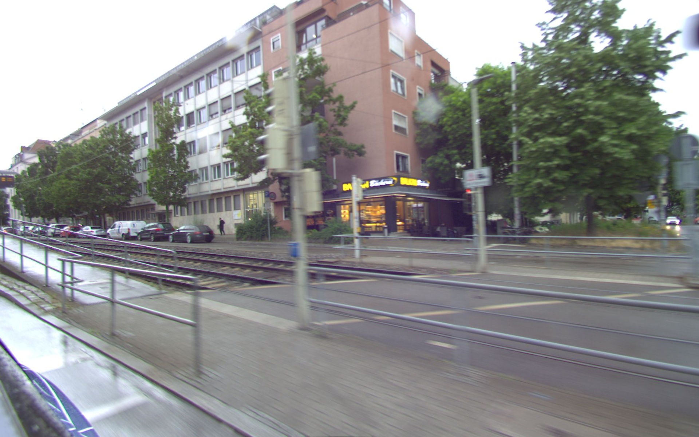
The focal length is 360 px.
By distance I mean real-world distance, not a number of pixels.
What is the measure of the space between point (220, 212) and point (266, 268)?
90.3ft

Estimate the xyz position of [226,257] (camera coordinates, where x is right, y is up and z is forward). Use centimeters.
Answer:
(-528, -175, 1629)

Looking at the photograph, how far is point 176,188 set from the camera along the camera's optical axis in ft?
117

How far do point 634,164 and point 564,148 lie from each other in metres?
3.17

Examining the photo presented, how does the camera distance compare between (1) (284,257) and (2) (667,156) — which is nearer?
(1) (284,257)

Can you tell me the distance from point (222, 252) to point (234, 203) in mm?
18588

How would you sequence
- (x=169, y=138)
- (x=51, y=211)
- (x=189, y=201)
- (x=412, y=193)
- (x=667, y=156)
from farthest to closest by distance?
(x=51, y=211), (x=189, y=201), (x=169, y=138), (x=412, y=193), (x=667, y=156)

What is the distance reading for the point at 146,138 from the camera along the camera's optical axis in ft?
153

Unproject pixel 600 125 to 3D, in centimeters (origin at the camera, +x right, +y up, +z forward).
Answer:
(1169, 408, 1656)

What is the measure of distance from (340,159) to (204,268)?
15.6 m

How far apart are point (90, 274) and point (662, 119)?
22990 millimetres

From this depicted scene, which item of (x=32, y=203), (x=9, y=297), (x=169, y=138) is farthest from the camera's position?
(x=32, y=203)

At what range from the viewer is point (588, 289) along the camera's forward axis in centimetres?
726

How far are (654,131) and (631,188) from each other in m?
2.57

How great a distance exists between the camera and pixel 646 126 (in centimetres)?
1673

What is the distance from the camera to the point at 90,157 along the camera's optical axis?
42.1m

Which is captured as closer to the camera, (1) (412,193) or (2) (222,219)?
(1) (412,193)

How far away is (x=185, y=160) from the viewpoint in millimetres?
36834

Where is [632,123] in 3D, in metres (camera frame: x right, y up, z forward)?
(12.72, 4.02, 16.03)

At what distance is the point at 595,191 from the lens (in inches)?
683

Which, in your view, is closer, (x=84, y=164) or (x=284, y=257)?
(x=284, y=257)

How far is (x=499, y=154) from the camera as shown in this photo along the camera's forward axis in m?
27.9

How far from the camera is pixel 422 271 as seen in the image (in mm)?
11054
